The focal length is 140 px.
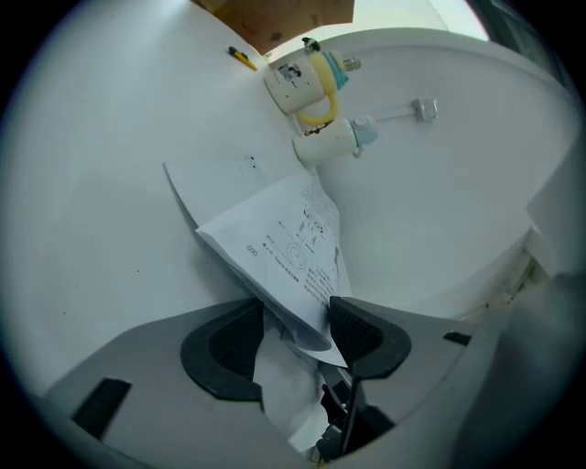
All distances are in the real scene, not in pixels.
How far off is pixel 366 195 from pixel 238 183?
22.80 inches

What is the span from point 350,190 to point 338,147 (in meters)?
0.336

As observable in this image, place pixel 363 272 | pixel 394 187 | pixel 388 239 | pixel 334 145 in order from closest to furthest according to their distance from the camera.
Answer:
pixel 334 145
pixel 394 187
pixel 388 239
pixel 363 272

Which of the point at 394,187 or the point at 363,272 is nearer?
the point at 394,187

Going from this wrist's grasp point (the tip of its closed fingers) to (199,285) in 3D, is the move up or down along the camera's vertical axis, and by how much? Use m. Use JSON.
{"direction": "up", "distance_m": 0.025}

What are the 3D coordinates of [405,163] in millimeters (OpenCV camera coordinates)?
(442, -283, 431)

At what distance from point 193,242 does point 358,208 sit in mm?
635

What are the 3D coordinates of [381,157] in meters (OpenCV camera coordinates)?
(0.340, -0.303, 0.450)

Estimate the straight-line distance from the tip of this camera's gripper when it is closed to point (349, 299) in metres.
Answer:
0.041

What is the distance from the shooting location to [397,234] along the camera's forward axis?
0.603 m

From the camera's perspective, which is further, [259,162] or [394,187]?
[394,187]

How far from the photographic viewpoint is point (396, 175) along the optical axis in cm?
46.8

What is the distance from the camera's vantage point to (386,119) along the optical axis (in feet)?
1.204

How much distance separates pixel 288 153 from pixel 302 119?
143mm

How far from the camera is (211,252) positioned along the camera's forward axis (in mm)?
76

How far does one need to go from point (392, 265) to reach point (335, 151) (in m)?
0.755

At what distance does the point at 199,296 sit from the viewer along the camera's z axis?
6.3 centimetres

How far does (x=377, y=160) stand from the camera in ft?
1.516

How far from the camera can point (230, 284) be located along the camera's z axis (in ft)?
0.273

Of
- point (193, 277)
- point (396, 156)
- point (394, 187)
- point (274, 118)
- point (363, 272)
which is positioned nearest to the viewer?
point (193, 277)

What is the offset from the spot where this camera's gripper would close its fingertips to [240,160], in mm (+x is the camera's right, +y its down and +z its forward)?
(-59, -123, 7)

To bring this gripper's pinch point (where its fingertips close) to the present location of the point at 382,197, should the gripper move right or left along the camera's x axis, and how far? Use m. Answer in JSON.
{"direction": "right", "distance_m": 0.372}

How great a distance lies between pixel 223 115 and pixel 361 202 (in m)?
0.595

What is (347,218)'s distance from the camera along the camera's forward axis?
0.628m

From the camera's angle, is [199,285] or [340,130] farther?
[340,130]

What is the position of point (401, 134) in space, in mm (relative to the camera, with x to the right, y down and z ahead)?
(406, -380, 378)

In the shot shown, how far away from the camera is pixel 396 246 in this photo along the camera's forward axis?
63.8cm
